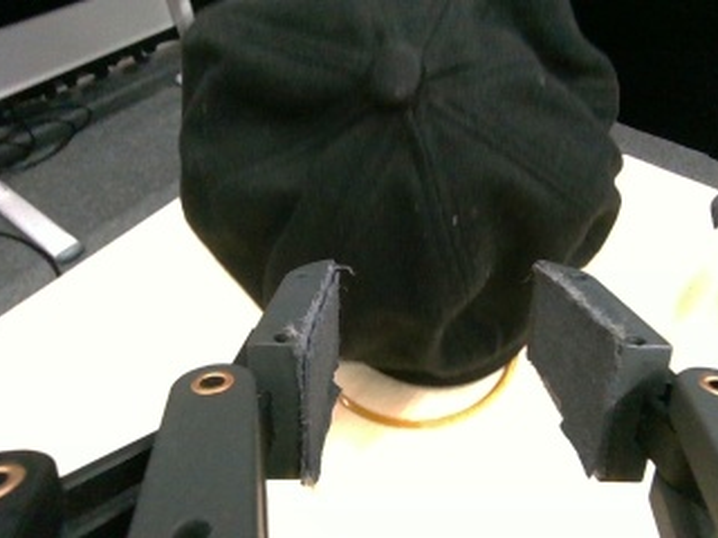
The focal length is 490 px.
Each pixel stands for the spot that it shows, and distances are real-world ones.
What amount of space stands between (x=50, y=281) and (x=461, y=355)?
1.313 m

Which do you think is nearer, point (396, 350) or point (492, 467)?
point (396, 350)

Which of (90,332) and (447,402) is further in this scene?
(90,332)

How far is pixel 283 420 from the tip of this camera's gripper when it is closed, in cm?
5.0

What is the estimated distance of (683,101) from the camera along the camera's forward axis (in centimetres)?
117.2

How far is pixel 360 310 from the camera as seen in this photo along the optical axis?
0.197m

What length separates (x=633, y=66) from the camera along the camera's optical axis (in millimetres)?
1205

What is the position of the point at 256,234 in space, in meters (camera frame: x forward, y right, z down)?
(0.200, -0.041, -0.014)

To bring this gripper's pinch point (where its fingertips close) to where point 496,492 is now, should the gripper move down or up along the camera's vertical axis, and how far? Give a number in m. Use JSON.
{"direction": "down", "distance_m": 0.130}

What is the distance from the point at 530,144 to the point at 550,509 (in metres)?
0.229

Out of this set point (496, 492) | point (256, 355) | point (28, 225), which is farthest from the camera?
point (28, 225)

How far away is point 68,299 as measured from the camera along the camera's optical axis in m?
0.403

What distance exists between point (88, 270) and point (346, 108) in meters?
0.340

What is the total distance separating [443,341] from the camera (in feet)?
0.713

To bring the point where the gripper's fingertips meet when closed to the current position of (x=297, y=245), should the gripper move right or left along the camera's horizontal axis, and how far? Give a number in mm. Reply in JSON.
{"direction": "left", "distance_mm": 41}

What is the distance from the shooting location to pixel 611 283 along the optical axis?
0.389m

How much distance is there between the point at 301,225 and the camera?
0.187 metres

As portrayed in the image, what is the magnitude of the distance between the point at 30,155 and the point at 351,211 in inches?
70.86

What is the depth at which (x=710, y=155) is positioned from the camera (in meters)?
1.205

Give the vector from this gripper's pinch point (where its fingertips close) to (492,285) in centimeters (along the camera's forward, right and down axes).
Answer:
(8.9, 3.9, 0.0)

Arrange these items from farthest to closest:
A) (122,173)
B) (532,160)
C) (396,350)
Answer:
(122,173)
(396,350)
(532,160)

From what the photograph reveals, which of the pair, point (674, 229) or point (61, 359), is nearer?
point (61, 359)

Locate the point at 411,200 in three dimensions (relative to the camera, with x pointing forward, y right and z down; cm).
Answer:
(16.7, 1.8, -2.4)

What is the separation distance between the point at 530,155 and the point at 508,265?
4.6cm

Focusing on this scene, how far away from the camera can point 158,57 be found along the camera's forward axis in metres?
1.999

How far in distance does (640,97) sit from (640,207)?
1.019m

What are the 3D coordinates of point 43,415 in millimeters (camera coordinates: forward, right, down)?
(339, -210, 98)
